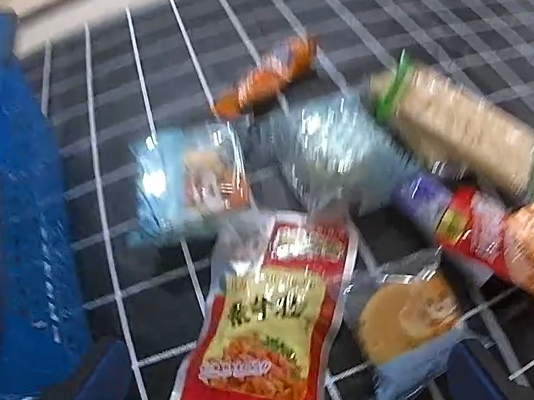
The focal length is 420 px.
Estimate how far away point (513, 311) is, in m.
0.182
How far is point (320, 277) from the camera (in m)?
0.194
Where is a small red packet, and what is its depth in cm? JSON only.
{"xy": [248, 388], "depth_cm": 17.0}
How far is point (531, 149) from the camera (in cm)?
20.9
